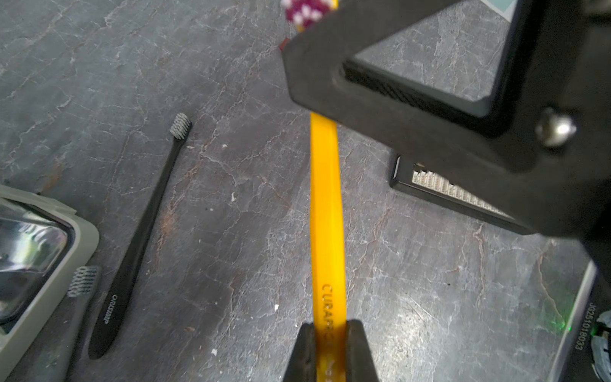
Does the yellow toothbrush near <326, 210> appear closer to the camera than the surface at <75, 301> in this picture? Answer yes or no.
Yes
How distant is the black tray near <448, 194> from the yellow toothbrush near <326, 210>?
6.9in
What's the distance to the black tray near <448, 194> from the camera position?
8.7in
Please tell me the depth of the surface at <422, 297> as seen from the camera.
8.4in
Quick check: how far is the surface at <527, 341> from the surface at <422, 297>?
4.0in
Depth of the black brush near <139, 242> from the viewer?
8.5in
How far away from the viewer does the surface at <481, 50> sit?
11.4in
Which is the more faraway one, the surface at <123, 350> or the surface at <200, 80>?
The surface at <200, 80>
